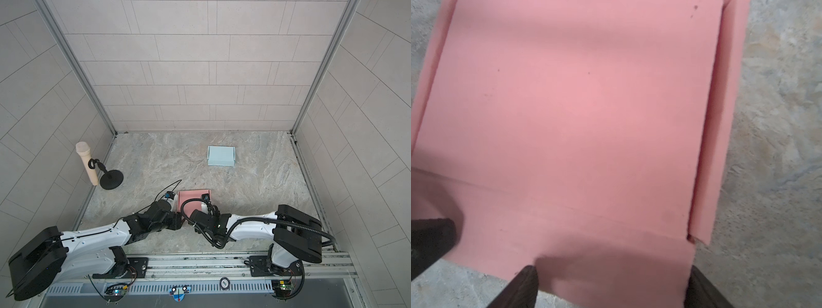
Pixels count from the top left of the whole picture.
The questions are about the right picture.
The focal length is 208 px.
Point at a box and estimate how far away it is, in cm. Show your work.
Position in the image: (576, 93)
Endpoints: (411, 109), (723, 168)
Apparent span = sqrt((723 - 411)^2 + (168 - 109)^2) = 318 px
Real span: about 15.8 cm
Depth = focal length * real span / apparent span = 208 * 15.8 / 318 = 10.3 cm
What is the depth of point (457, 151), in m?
0.107
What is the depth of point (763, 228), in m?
0.115
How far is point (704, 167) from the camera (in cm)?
8.6
